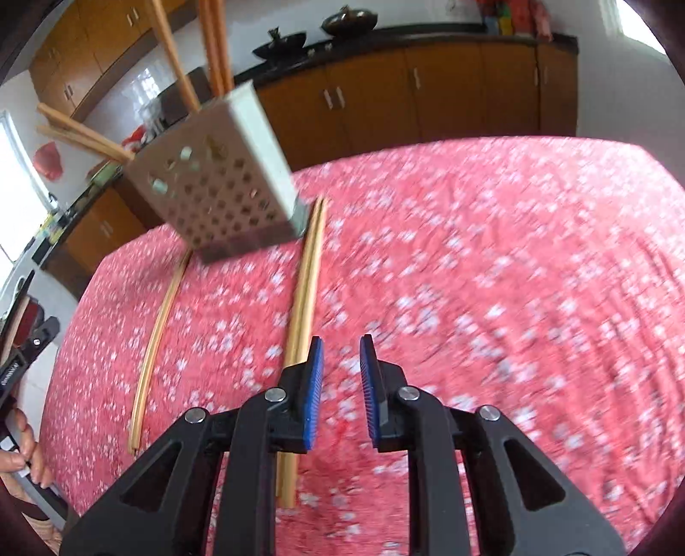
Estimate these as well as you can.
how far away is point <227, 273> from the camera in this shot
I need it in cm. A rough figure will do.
Approximately 24 centimeters.
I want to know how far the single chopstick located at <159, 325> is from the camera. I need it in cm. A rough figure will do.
Approximately 22 centimeters.
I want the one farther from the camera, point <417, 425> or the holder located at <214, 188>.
The holder located at <214, 188>.
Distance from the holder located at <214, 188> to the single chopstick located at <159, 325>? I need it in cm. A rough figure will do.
Approximately 15 centimeters.
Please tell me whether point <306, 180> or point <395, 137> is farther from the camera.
Point <395, 137>.
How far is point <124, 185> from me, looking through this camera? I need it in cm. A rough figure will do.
Approximately 122 centimeters.
